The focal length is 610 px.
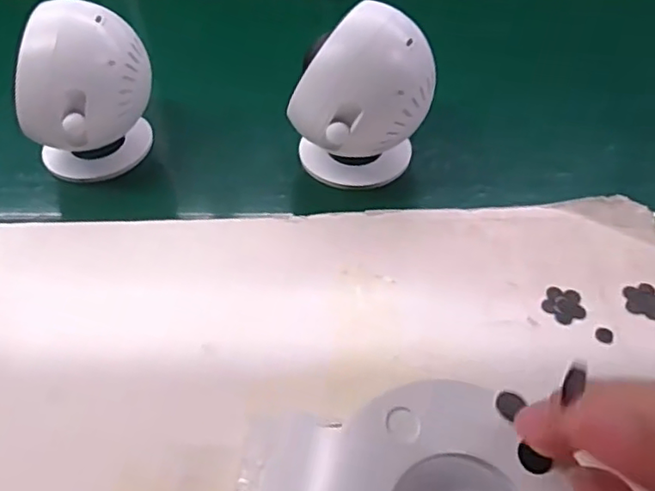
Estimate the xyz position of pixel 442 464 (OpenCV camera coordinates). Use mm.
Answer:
(37, 70, 209)

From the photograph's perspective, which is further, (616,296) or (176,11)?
(176,11)

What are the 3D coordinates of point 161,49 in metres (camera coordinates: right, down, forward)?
(-0.253, -0.298, 0.885)

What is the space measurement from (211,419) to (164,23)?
696 millimetres

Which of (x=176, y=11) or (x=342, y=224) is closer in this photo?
(x=342, y=224)

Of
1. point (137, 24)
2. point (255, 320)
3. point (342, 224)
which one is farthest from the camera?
point (137, 24)

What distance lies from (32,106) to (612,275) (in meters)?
0.421

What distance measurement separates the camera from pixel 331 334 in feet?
1.273

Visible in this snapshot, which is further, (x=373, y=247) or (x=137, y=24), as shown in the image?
(x=137, y=24)

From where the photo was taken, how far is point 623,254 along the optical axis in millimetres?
433

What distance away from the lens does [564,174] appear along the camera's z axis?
49.7cm

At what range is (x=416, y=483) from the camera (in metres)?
0.207

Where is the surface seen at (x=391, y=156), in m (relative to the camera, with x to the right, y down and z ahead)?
(0.053, -0.076, 0.509)

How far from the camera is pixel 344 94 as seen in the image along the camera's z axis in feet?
1.345

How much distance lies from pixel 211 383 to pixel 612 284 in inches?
10.55

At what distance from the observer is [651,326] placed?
0.400 meters

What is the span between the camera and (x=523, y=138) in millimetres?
528

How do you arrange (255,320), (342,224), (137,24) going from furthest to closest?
(137,24), (342,224), (255,320)

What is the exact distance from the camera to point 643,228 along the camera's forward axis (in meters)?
0.445

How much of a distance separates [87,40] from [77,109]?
5.0 cm

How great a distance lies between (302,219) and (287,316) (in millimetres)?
84

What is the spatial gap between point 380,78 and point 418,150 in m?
0.123

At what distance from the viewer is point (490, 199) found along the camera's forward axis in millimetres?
474
